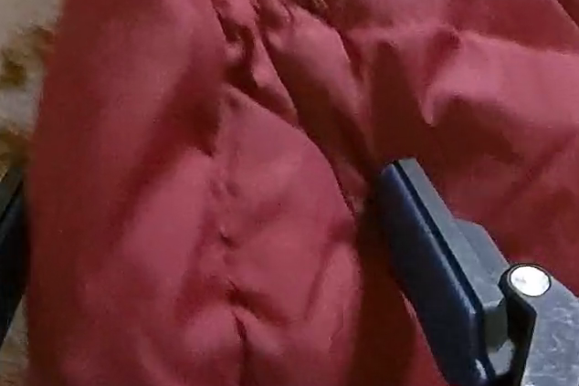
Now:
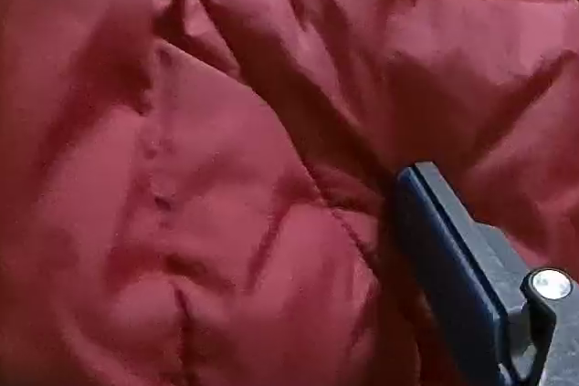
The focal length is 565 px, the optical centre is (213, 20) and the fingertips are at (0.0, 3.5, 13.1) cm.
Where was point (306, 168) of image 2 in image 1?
[351, 211]
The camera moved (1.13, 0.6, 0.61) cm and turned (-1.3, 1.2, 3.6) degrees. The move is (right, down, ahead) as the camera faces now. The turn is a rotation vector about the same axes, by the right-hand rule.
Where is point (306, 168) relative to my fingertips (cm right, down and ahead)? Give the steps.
Match in image 1: (351, 211)
Lens distortion: too large to triangulate
Estimated depth ≈ 10.4 cm
Right of the camera = (x - centre x) * depth / focal length = (306 - 213) * 10.4 / 565 = 1.7 cm
Down from the camera = (y - centre y) * depth / focal length = (168 - 20) * 10.4 / 565 = 2.7 cm
From the fingertips = (right, down, depth) - fingertips = (1.7, 2.7, 10.4) - (0.0, 3.5, 13.1) = (1.7, -0.8, -2.7) cm
Would closing now pinch that exact spot? maybe
